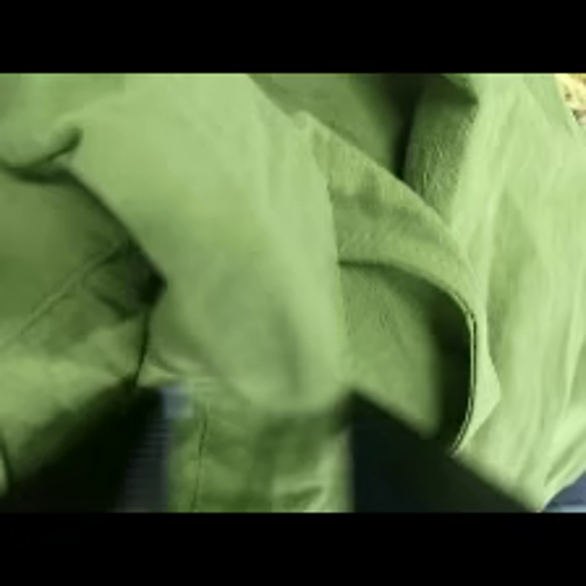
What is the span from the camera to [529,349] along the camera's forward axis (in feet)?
0.664

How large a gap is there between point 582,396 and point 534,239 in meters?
0.074

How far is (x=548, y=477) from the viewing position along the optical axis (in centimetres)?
25.4

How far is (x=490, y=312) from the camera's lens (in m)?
0.196

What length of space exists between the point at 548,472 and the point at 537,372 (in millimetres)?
68

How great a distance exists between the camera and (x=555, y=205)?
0.194 meters

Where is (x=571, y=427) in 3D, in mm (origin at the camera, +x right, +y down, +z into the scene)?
(124, 40, 235)

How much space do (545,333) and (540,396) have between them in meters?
0.023

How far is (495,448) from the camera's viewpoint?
212mm

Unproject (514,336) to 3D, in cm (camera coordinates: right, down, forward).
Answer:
(8.6, 0.4, 19.9)

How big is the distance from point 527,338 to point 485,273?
1.17 inches

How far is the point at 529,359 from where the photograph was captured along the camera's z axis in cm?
20.4

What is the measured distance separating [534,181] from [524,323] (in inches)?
1.79

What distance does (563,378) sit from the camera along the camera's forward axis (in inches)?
8.37

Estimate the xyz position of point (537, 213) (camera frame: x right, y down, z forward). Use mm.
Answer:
(90, -36, 192)

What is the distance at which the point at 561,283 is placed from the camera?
0.201 m

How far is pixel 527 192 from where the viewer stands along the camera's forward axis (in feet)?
0.620
